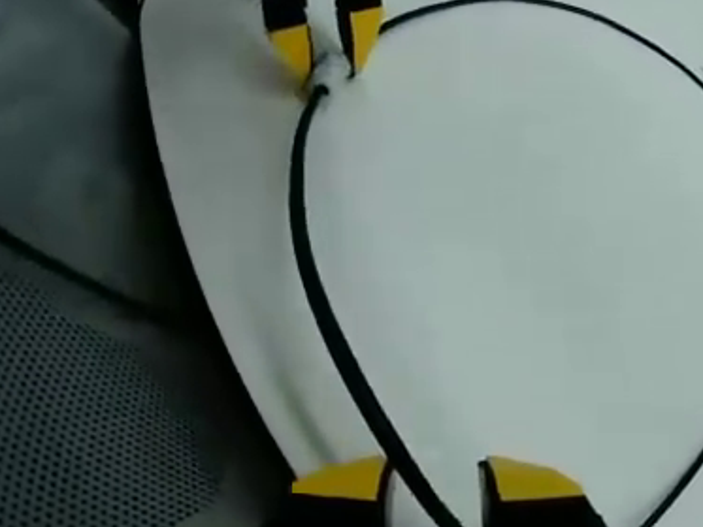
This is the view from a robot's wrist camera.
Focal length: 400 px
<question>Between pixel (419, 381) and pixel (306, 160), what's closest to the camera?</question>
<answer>pixel (419, 381)</answer>
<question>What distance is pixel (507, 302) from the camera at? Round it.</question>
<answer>~8 inches</answer>
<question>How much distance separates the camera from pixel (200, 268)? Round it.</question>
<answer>~8 inches</answer>
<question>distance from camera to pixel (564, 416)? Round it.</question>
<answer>~7 inches</answer>
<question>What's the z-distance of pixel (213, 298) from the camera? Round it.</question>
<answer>~7 inches</answer>
